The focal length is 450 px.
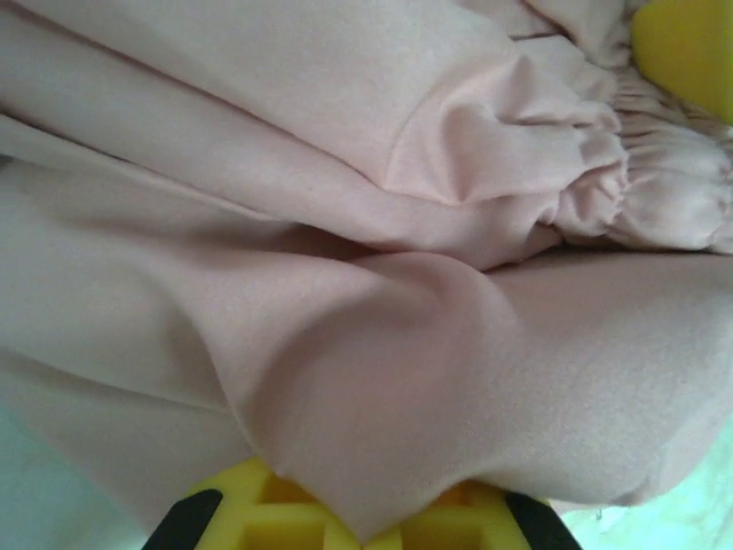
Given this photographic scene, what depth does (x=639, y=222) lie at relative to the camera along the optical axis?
3.97 inches

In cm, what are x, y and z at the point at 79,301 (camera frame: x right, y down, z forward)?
(-5.6, 0.5, 8.9)

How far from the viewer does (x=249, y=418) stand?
80 millimetres

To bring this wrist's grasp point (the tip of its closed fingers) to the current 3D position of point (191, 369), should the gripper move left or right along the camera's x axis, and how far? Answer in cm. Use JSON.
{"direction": "left", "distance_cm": 3.6}

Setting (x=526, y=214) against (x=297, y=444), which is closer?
(x=297, y=444)

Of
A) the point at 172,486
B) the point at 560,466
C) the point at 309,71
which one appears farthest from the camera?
the point at 172,486

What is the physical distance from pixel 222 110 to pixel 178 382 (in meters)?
0.057

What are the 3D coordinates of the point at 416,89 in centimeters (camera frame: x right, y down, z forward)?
(1.1, -3.7, 8.9)

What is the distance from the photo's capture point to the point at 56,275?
0.088 m

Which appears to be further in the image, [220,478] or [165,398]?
[165,398]

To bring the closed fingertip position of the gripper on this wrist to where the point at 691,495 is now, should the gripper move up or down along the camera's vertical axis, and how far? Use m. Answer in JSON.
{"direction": "down", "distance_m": 0.051}

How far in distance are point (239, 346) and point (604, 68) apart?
11.6 centimetres

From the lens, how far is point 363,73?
8.4cm

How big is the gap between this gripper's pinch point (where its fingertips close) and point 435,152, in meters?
0.063

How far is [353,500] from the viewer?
2.41 inches

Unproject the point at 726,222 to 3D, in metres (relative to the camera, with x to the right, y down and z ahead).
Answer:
(0.082, -0.012, 0.099)

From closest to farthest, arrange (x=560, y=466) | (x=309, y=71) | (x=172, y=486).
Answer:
(x=560, y=466), (x=309, y=71), (x=172, y=486)

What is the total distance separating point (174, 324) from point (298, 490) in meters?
0.042

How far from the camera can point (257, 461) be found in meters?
0.073

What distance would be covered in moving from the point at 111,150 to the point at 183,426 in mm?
62

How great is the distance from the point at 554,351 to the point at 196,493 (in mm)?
57

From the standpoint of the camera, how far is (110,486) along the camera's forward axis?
4.09 inches

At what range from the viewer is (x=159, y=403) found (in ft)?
0.335

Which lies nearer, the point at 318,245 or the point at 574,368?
the point at 574,368

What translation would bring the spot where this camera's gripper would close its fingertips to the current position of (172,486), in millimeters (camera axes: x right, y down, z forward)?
(-45, 14, 11)

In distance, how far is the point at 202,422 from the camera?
4.08 inches

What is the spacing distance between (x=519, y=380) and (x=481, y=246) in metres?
0.044
